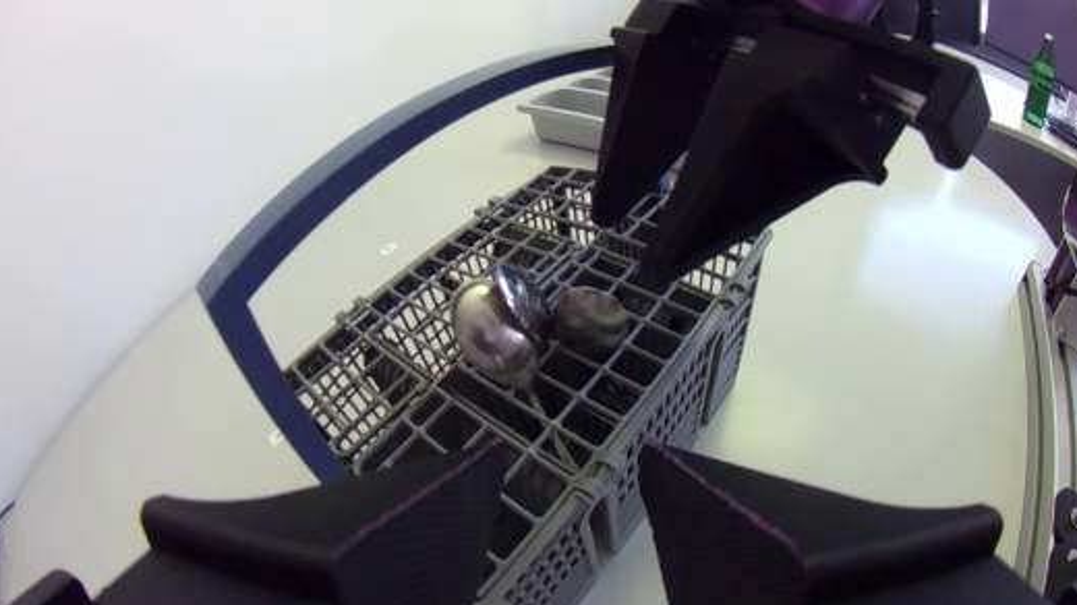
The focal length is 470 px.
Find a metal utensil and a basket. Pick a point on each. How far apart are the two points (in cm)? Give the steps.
Metal utensil: pixel (589, 318), depth ~ 17.3 cm
Basket: pixel (400, 402), depth ~ 16.7 cm
Difference in the image plane ~ 7.7 cm
Depth difference = 17.3 - 16.7 = 0.6 cm
Total distance = sqrt(difference in the image plane**2 + depth difference**2) = sqrt(7.7**2 + 0.6**2) = 7.7 cm
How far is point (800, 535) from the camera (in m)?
0.044
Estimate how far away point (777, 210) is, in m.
0.122
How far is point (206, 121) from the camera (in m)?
0.432
